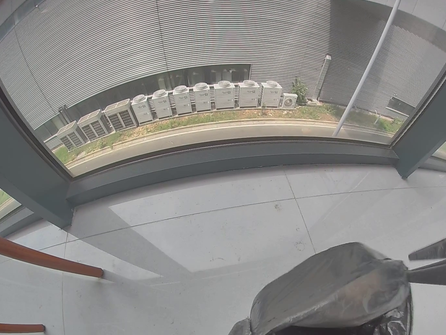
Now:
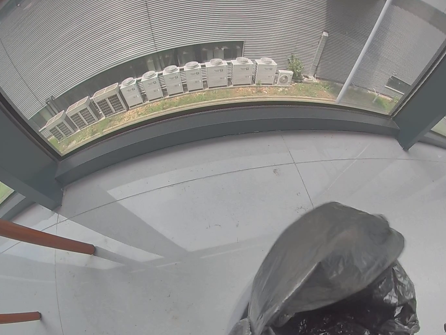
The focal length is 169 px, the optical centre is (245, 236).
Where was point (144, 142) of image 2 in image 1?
[154, 173]
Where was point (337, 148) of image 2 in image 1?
[337, 181]
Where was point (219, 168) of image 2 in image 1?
[224, 202]
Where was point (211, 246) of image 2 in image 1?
[215, 276]
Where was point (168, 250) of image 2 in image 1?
[174, 279]
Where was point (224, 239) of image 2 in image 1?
[227, 271]
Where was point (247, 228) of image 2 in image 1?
[248, 261]
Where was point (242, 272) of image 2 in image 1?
[243, 303]
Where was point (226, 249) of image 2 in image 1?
[228, 281]
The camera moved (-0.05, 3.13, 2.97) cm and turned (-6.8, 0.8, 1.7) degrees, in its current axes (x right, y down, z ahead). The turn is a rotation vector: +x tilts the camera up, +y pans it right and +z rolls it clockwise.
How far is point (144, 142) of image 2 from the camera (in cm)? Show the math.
In image 1: (154, 173)
Lens distortion: too large to triangulate
Depth by eye ~ 39.1 cm
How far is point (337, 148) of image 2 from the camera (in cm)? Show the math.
In image 1: (337, 181)
Lens distortion: too large to triangulate
Depth by eye ~ 49.8 cm
